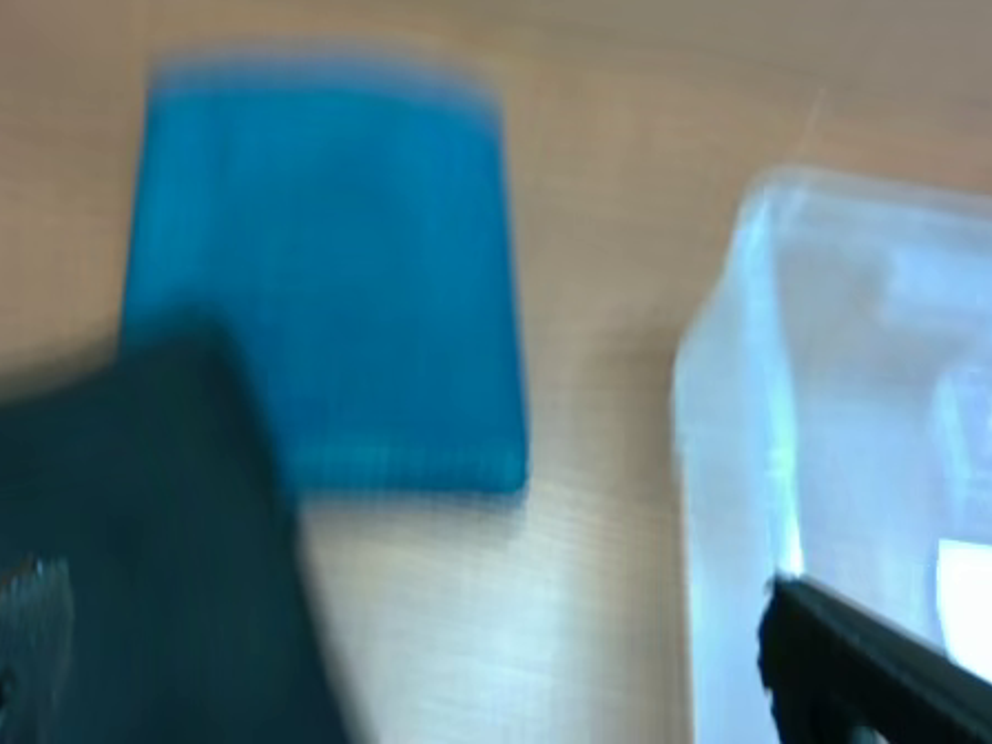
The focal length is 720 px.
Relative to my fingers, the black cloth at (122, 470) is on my left.
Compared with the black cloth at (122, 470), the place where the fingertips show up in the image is lower.
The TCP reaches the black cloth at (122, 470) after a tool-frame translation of 5 inches left, 5 inches down and 8 inches forward.
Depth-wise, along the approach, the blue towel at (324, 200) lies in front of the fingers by 14 inches.
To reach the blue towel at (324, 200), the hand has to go left.
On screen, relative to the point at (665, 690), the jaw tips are higher.
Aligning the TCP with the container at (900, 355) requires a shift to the right.
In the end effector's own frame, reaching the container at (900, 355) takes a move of 11 inches right, 5 inches down and 12 inches forward.
